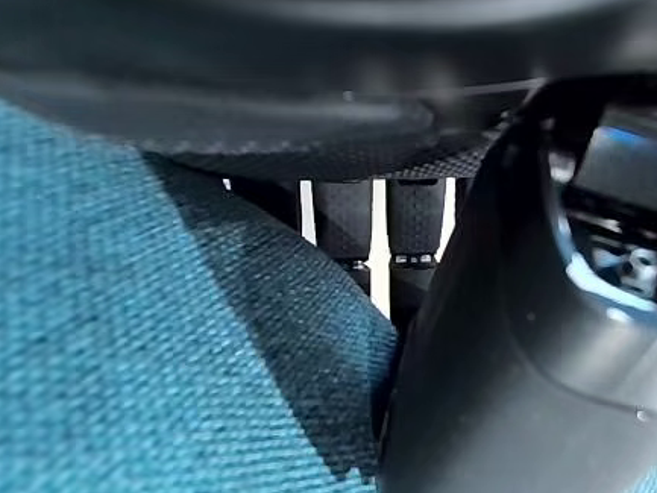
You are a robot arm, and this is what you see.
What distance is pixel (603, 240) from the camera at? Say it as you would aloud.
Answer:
Sixty-one millimetres.
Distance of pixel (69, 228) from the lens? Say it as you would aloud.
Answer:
Seventy-eight millimetres.
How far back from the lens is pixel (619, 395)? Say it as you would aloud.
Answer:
Fifty-seven millimetres.
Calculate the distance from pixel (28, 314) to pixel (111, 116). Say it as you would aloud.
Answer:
Twenty-nine millimetres.
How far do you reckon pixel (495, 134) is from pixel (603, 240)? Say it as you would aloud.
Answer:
Twenty-four millimetres.
